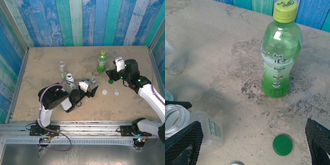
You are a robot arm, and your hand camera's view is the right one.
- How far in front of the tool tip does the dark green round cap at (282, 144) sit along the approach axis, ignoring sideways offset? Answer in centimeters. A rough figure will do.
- About 12 centimeters.
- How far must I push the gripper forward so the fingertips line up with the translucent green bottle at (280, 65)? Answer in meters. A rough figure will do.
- Estimated 0.14 meters.
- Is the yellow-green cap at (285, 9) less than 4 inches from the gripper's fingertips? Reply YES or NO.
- NO.
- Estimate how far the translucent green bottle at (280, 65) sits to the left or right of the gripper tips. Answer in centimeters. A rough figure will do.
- Close to 4 centimeters to the right.
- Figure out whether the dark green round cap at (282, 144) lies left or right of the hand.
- Right, judging by the image.
